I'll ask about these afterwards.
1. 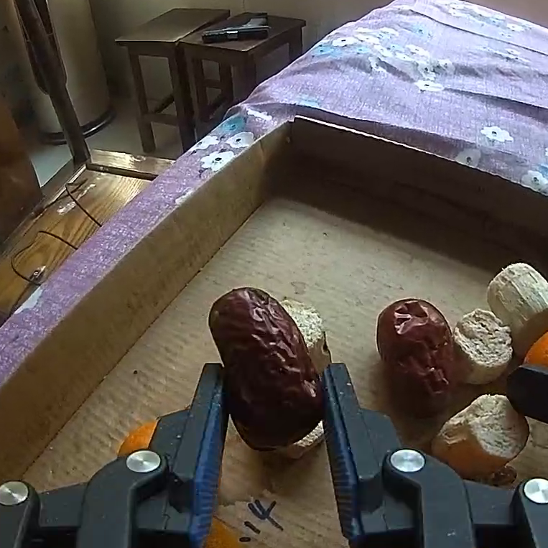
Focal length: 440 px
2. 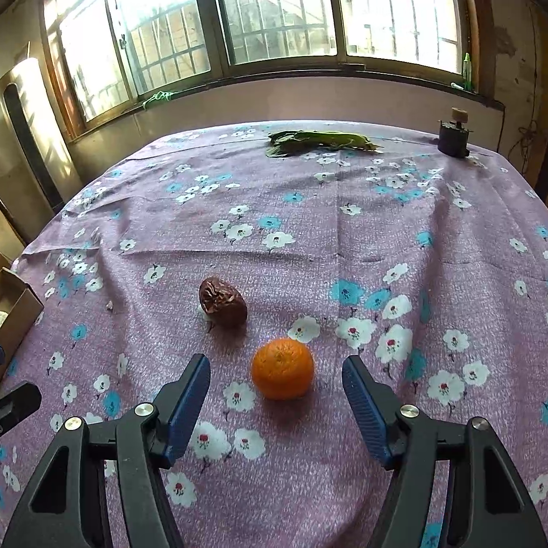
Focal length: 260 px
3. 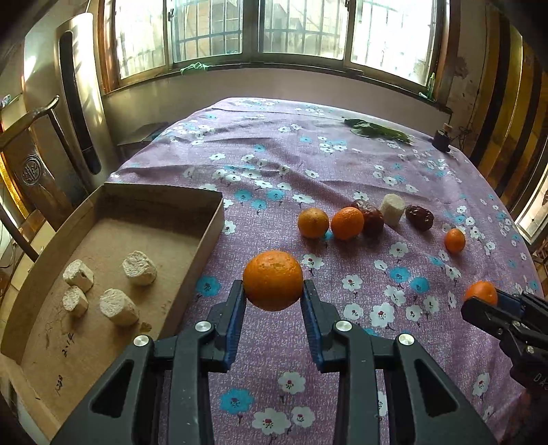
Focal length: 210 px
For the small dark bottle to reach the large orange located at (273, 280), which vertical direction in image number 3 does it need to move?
down
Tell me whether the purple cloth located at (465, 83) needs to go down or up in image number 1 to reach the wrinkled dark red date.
down
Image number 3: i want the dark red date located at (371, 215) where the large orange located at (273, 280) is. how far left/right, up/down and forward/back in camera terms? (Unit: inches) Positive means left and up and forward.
[+4.2, -1.7, -4.2]
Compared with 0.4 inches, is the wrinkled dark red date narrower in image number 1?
no
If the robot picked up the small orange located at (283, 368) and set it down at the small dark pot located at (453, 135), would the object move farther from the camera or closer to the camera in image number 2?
farther
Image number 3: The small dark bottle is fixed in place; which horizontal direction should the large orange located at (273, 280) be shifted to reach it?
right
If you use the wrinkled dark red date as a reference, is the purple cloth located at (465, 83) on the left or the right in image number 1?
right
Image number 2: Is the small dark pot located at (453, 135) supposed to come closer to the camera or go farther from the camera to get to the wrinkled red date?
closer
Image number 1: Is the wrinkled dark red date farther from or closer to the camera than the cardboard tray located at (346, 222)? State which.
closer
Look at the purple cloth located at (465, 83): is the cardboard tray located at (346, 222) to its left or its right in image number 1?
left
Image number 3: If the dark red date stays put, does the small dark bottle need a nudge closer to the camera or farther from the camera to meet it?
closer
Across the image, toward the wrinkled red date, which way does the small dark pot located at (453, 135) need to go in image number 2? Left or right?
left
